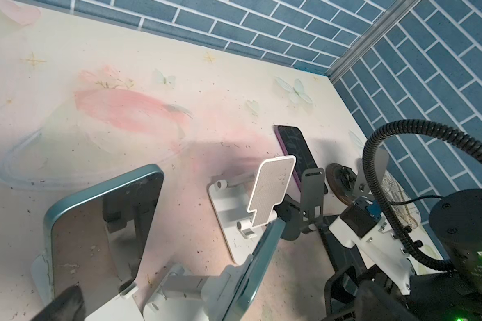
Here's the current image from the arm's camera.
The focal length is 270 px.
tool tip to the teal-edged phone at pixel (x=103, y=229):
10.4 cm.
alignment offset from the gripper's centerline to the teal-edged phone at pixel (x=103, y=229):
6.9 cm to the left; 3.6 cm down.
